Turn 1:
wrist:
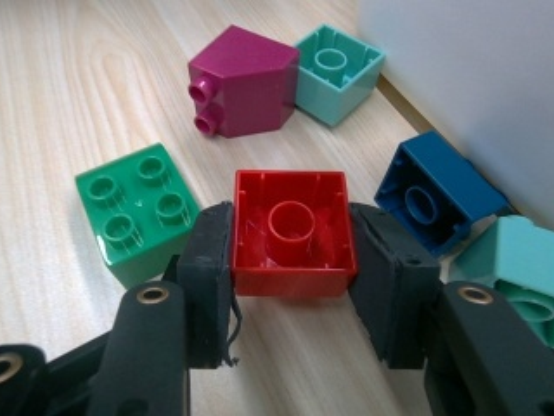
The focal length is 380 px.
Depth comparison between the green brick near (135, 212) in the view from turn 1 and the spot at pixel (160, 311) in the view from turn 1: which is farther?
the green brick near (135, 212) in the view from turn 1
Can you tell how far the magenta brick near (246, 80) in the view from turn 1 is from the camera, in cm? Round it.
14 cm
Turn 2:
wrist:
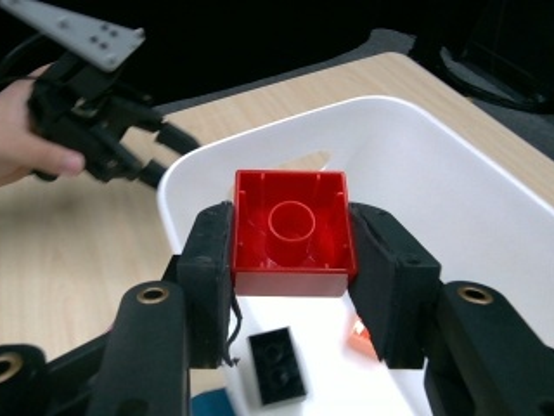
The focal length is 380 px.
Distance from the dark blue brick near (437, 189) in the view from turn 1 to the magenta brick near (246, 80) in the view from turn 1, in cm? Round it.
7 cm
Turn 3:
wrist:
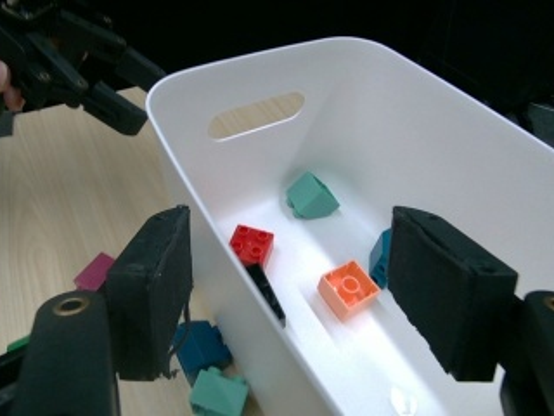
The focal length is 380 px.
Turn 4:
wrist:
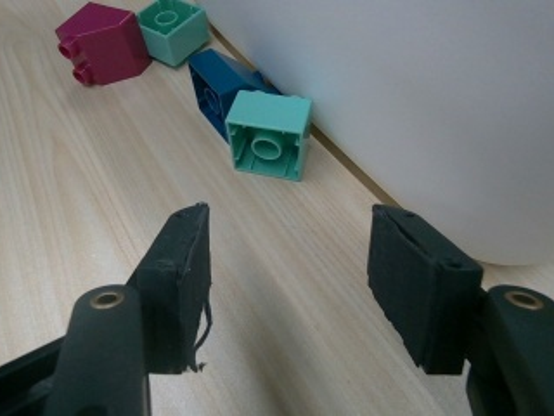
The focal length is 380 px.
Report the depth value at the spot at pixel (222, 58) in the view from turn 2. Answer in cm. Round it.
102 cm
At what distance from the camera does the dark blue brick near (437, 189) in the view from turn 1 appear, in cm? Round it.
12 cm
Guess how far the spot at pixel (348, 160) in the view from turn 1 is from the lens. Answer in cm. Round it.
15 cm
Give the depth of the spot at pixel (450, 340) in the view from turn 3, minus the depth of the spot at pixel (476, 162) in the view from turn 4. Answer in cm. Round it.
-3 cm
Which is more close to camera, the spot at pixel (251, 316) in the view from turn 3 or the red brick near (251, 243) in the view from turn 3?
the spot at pixel (251, 316) in the view from turn 3
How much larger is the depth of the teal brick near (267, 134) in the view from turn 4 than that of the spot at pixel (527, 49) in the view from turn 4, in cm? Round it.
7 cm
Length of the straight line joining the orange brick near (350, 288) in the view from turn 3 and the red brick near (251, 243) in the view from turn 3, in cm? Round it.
8 cm
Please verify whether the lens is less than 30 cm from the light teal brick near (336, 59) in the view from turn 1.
yes
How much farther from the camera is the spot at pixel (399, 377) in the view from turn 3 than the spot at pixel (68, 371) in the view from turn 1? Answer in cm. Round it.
20 cm
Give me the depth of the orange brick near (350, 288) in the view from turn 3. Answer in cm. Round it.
29 cm
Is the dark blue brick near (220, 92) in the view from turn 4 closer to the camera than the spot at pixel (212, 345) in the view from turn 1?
no
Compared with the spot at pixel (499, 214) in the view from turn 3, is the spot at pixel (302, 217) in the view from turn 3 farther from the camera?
yes
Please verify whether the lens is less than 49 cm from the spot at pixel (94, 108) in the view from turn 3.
yes
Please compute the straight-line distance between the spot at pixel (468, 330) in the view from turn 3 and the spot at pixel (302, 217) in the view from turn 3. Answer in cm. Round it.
28 cm
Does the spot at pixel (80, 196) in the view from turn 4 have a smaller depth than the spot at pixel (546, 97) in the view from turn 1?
no
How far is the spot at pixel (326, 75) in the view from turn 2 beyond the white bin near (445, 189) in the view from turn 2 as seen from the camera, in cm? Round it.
29 cm
